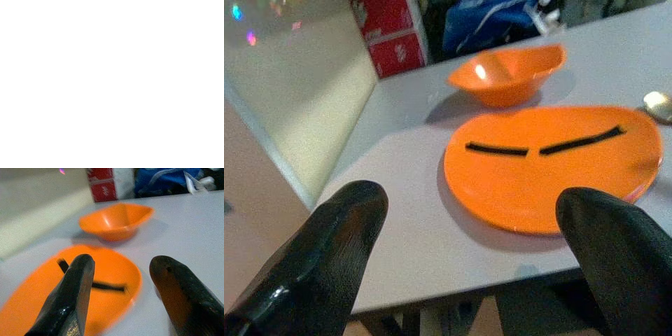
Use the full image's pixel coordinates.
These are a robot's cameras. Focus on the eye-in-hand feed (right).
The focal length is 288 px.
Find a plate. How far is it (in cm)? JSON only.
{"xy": [553, 164], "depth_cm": 30.1}
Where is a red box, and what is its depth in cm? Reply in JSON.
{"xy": [388, 36], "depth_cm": 79.2}
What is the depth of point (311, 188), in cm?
38.7
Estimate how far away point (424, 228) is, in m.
0.276
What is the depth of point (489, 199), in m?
0.278
